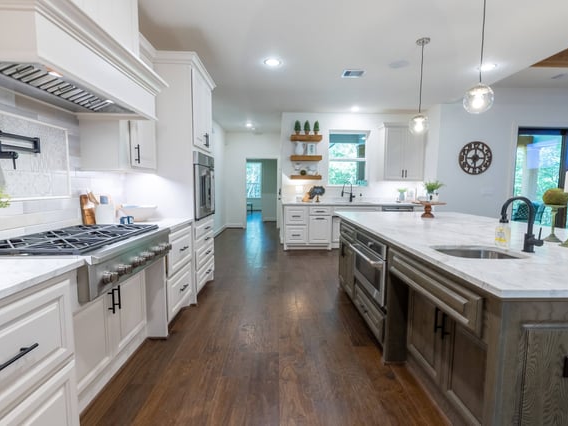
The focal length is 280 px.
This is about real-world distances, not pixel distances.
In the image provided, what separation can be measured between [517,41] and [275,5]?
8.31ft

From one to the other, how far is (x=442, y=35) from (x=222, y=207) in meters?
6.01

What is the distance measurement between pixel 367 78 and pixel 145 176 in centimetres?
316

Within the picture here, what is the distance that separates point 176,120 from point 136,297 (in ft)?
5.43

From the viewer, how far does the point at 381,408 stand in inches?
61.5

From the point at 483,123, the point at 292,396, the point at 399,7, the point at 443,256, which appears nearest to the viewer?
the point at 443,256

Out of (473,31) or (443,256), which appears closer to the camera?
(443,256)

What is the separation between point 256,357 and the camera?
202 centimetres

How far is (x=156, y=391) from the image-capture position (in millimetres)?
1693

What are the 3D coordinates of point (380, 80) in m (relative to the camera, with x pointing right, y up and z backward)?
(1.37, 1.88, -3.97)

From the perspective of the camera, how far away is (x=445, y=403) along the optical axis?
58.4 inches

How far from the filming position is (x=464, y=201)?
5132 millimetres

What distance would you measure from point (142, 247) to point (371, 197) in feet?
16.2

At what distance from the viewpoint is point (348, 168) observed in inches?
234

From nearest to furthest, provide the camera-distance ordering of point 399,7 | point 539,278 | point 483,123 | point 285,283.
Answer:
point 539,278 < point 399,7 < point 285,283 < point 483,123

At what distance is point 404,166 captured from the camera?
5.53 m

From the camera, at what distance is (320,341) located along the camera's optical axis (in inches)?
88.0

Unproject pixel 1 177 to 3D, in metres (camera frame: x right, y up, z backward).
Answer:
(-1.47, 0.18, -1.48)

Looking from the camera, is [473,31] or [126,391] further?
[473,31]

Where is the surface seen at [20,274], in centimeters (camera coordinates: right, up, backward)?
(-89, -21, -96)

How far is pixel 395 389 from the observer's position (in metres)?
1.71

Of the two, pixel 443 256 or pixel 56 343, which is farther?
pixel 443 256

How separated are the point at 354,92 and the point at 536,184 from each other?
3.88 metres
